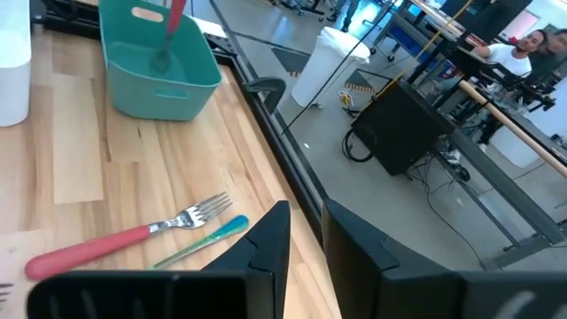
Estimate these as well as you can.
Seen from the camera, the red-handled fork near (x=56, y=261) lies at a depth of 24.1 centimeters.
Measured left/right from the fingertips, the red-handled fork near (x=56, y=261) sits 20.2 centimeters left.
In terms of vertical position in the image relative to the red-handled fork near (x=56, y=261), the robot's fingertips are further up.
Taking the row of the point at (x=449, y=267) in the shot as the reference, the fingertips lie above it.
